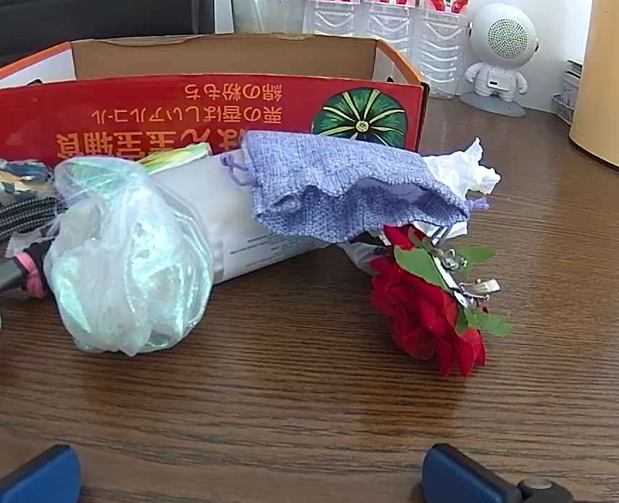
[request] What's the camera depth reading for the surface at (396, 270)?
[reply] About 0.18 metres from the camera.
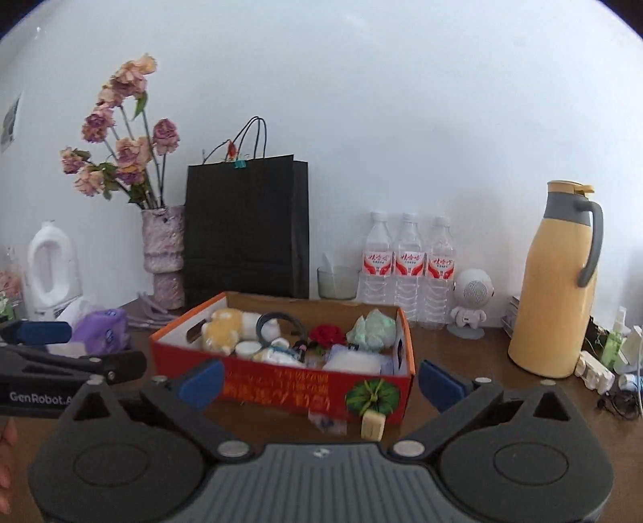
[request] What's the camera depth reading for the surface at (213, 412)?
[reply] About 0.32 metres from the camera.
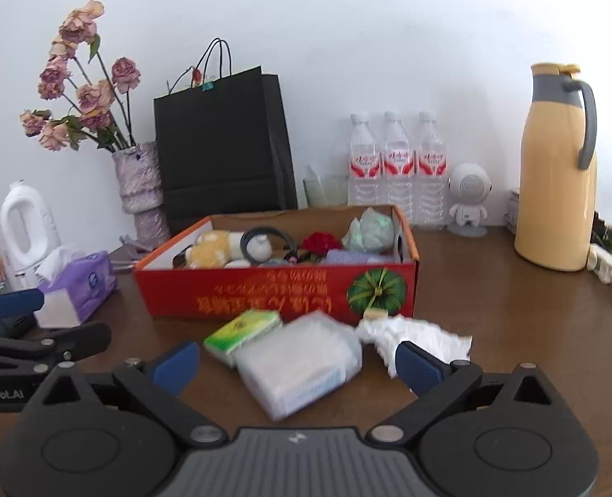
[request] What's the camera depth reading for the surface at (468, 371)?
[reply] About 0.08 metres from the camera.
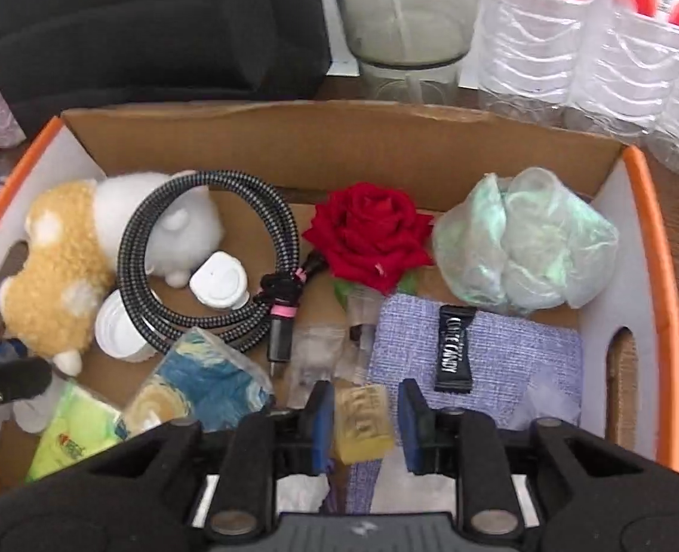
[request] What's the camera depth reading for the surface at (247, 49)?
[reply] About 0.21 metres from the camera.
